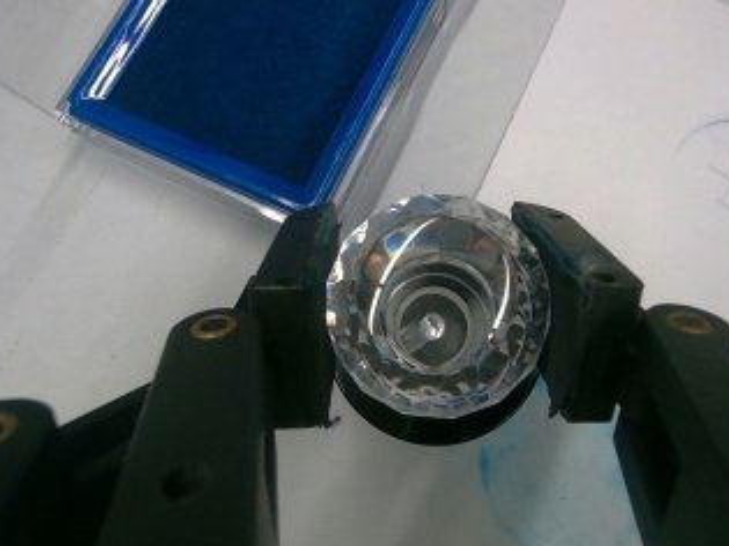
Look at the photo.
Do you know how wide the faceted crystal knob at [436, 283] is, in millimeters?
39
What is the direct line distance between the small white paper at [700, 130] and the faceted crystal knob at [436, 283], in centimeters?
11.1
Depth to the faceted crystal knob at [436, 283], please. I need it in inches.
3.6
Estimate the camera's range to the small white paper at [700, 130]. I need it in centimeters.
15.0
